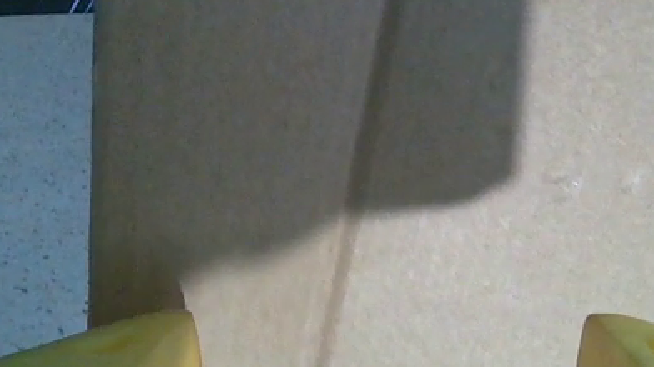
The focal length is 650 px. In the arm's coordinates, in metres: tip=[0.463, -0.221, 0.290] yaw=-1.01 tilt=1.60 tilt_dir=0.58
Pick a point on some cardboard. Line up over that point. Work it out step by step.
Cardboard: at (342, 152)
Going straight down, the gripper lands: below the picture
Gap right in the picture ~ -0.021 m
Gap up in the picture ~ 0.016 m
Picture right, in the arm's axes = (cos(yaw), sin(yaw)) = (cos(-1.01), sin(-1.01)) = (0.532, -0.847)
Picture up, in the arm's axes = (-sin(yaw), cos(yaw)) = (0.847, 0.532)
Move = gap right * picture right + gap up * picture up = -0.021 * (0.532, -0.847) + 0.016 * (0.847, 0.532) = (0.002, 0.026) m
Target = tip + move = (0.463, -0.221) + (0.002, 0.026) = (0.465, -0.195) m
Length of the move = sqrt(0.002**2 + 0.026**2) = 0.026 m
Lined up before the move (within 0.02 m)? 0.026 >= 0.02, so no
